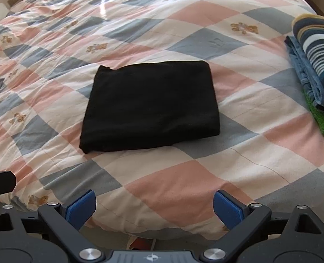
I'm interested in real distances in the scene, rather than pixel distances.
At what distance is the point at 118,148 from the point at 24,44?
952 millimetres

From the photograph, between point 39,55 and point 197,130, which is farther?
point 39,55

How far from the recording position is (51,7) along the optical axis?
101.5 centimetres

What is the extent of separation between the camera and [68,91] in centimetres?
55.2

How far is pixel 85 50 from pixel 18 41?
0.612 meters

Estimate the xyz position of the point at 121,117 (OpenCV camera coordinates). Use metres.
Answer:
(-0.086, -0.031, 0.441)

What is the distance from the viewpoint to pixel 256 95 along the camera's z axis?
1.369 feet

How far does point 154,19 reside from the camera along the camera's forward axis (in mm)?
630

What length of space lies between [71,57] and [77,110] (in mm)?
288

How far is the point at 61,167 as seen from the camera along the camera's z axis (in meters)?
0.432

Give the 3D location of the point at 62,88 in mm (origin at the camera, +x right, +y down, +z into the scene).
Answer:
(-298, -136, 574)

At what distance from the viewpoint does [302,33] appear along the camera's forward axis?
356 mm

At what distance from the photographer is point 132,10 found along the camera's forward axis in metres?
0.751

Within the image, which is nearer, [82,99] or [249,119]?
[249,119]

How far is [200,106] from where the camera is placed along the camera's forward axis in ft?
1.296

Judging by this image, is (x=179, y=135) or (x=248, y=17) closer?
(x=179, y=135)

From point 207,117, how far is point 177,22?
375 millimetres

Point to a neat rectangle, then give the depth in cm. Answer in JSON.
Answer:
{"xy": [152, 106], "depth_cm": 42.9}
